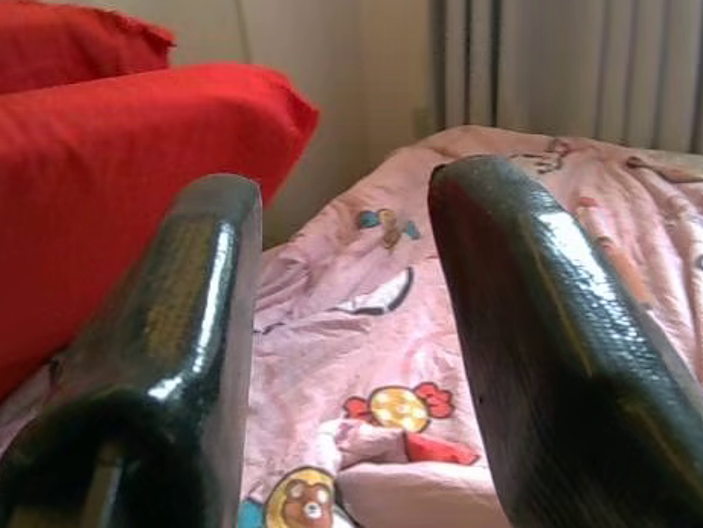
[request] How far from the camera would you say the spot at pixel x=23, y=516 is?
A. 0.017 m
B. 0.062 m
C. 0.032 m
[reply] B
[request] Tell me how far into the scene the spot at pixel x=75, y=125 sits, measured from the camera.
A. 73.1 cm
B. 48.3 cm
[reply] B
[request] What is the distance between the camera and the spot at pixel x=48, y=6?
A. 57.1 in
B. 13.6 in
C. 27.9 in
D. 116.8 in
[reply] C
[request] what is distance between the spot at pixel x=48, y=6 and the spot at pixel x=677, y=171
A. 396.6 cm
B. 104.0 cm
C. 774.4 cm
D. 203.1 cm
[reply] B
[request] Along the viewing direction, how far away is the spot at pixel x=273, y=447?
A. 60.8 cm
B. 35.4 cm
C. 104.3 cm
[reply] A
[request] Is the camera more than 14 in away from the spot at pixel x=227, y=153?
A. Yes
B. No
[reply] A
